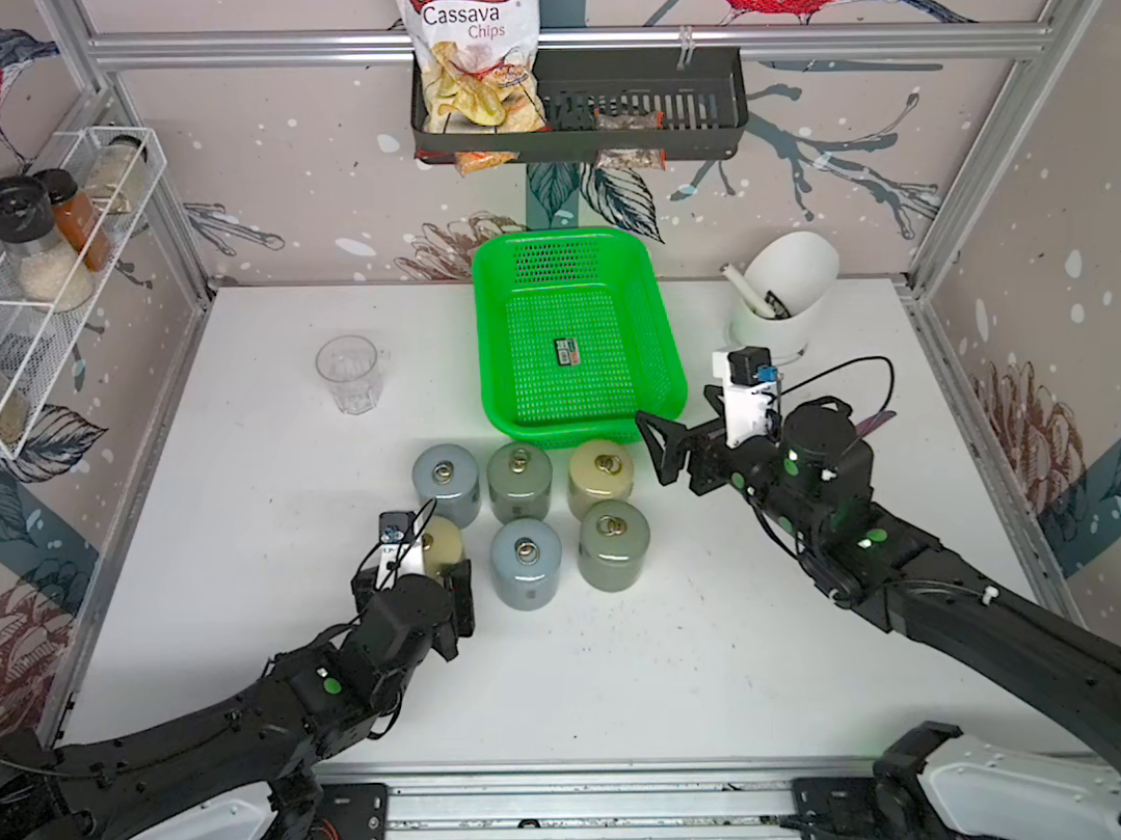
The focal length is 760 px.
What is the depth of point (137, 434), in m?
1.11
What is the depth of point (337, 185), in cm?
113.6
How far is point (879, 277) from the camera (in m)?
1.25
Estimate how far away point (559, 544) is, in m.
0.85
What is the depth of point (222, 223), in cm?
118.8
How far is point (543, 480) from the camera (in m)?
0.92
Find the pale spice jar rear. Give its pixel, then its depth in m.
(117, 170), 0.861 m
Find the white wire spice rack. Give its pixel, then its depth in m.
(7, 333), 0.756 m
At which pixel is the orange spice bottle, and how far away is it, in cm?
(77, 218), 76.6 cm
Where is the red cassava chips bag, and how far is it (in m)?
(471, 1), 0.831 m
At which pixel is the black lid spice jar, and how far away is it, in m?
(19, 209), 0.694 m
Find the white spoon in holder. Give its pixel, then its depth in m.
(773, 303), 1.135 m
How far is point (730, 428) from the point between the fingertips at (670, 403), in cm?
10.8
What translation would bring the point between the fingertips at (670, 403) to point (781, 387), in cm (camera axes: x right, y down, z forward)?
7.2, -2.4, -13.6
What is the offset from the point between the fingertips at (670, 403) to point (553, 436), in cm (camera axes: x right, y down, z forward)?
-12.0, 5.1, 12.7
